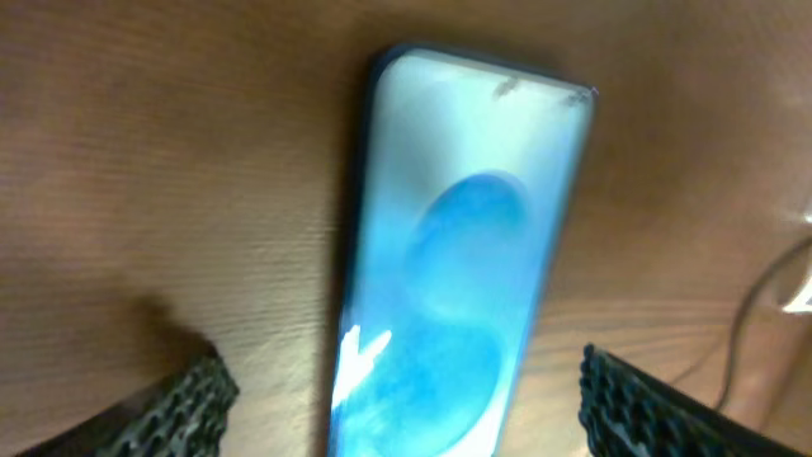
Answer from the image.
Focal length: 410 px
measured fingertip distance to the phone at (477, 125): 6.4 cm
